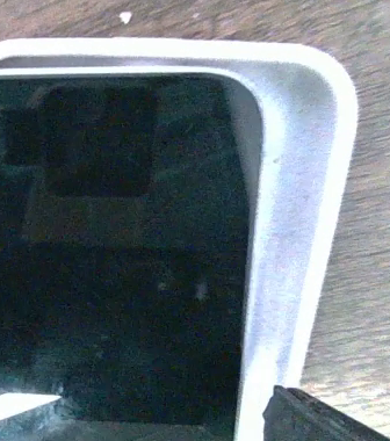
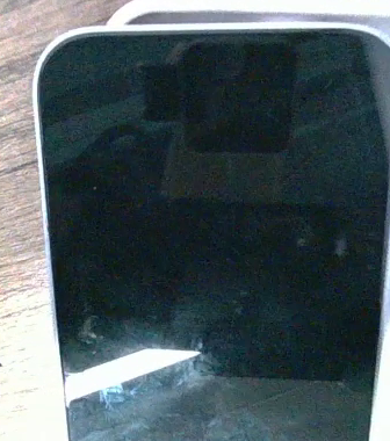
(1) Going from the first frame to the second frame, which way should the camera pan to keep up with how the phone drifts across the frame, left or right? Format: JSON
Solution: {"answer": "right"}
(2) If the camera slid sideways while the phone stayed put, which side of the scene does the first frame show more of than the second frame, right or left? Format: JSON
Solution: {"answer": "right"}
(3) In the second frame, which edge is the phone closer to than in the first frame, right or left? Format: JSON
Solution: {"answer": "right"}
